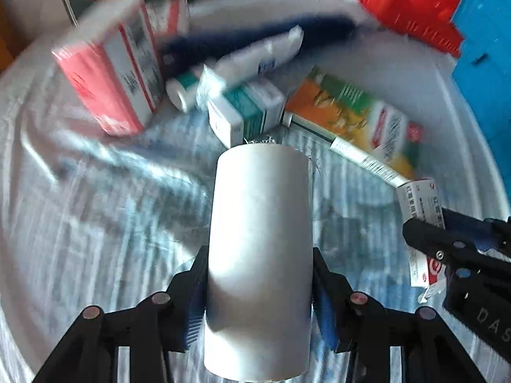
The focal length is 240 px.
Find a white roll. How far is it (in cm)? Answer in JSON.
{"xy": [260, 255], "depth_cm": 9.4}
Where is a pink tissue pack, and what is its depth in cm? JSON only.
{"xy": [113, 87], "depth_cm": 15.2}
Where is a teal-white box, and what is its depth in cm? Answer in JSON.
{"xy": [246, 114], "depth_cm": 18.6}
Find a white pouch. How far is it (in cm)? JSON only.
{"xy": [258, 56], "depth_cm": 18.8}
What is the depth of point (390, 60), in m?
0.297
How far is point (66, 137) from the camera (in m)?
0.211
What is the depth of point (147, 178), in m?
0.200
